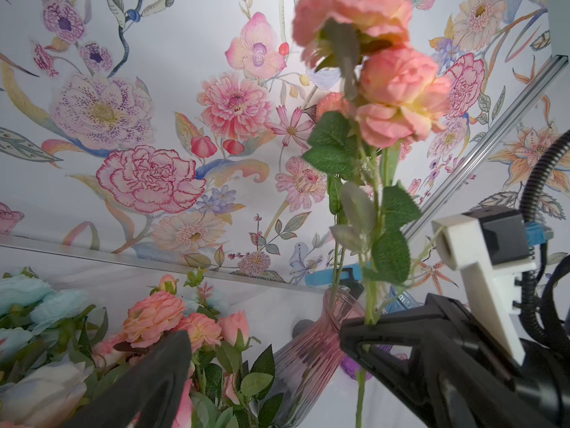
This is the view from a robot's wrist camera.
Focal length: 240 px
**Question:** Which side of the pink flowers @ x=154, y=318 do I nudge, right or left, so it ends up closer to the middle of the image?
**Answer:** Left.

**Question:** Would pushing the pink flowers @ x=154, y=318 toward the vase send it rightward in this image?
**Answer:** Yes.

